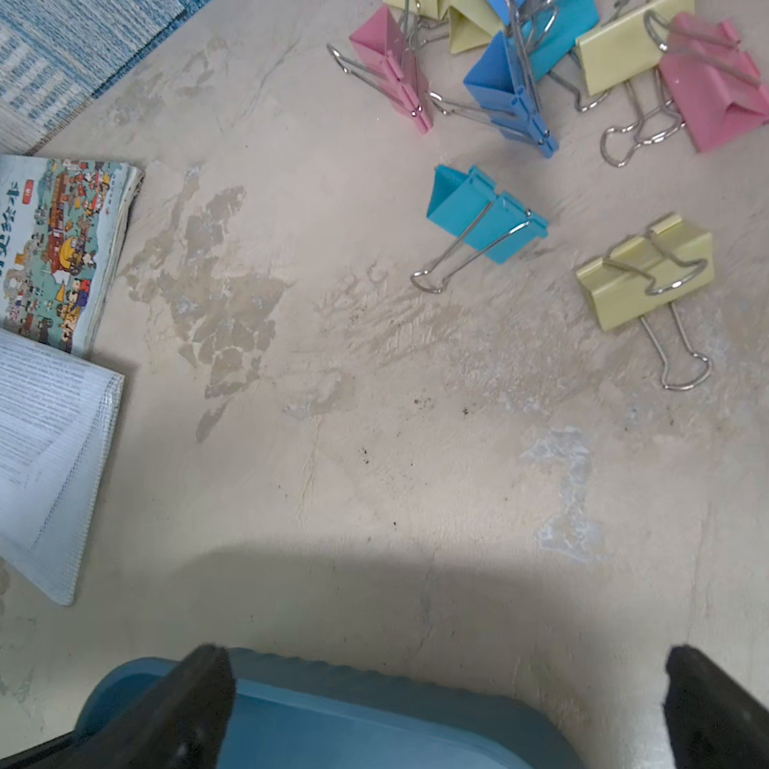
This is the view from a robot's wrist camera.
how far to strafe and how far to raise or lower to aim at the yellow binder clip at x=659, y=264
Report lengths in cm. Round it.
Answer:
9 centimeters right and 5 centimeters up, then it's aligned.
how far to strafe and how far to raise or lower to aim at the pink clip at x=724, y=99
Report lengths in cm. Round it.
Answer:
12 centimeters right and 11 centimeters up, then it's aligned.
how far to strafe and how far to raise or lower to aim at the blue clip at x=488, y=220
Report lengths in cm. Round it.
Answer:
2 centimeters right and 6 centimeters up, then it's aligned.
